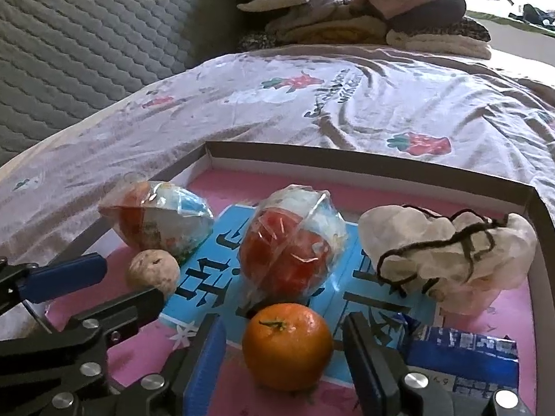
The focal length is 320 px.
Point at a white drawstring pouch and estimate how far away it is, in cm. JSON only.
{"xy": [444, 245], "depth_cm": 9.9}
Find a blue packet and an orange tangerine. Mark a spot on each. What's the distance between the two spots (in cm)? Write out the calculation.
Blue packet: at (464, 358), depth ≈ 10.0 cm
Orange tangerine: at (288, 347), depth ≈ 11.6 cm
Gap across the image ≈ 6.7 cm
Depth gap = 11.6 - 10.0 = 1.6 cm
Distance = sqrt(gap across the image^2 + depth gap^2) = sqrt(6.7^2 + 1.6^2) = 6.9 cm
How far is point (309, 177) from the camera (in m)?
0.267
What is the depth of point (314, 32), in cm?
100.5
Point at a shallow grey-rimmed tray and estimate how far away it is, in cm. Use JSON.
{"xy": [552, 251], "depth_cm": 14.2}
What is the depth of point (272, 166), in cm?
27.8
